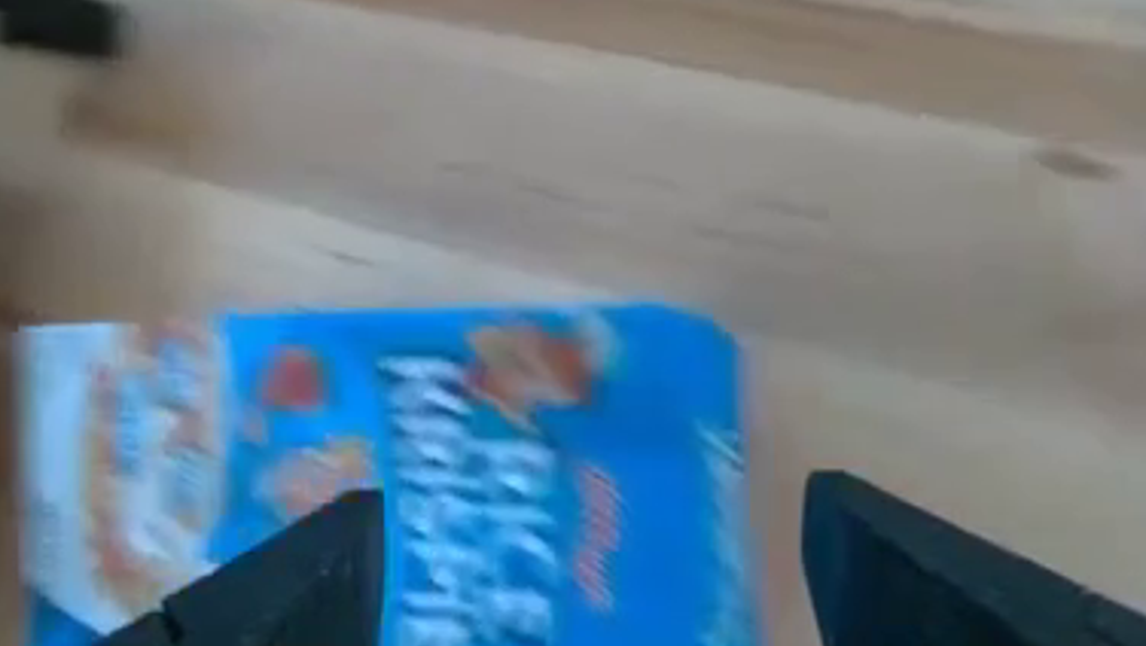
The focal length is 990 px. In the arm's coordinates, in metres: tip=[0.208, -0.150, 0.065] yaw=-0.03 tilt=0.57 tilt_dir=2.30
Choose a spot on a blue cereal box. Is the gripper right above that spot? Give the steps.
Blue cereal box: at (537, 422)
Where the gripper would land: (683, 485)
Offset right in the picture ≈ -0.021 m
Offset up in the picture ≈ 0.009 m
Picture right, in the arm's axes = (cos(yaw), sin(yaw)) = (cos(-0.03), sin(-0.03)) = (1.000, -0.030)
Picture up, in the arm's axes = (-sin(yaw), cos(yaw)) = (0.030, 1.000)
Move = offset right * picture right + offset up * picture up = -0.021 * (1.000, -0.030) + 0.009 * (0.030, 1.000) = (-0.021, 0.010) m
Goal = tip + move = (0.208, -0.150) + (-0.021, 0.010) = (0.187, -0.140) m
Distance to move = sqrt((-0.021)^2 + 0.010^2) = 0.023 m
Lined up (within 0.02 m)? 0.023 >= 0.02, so no
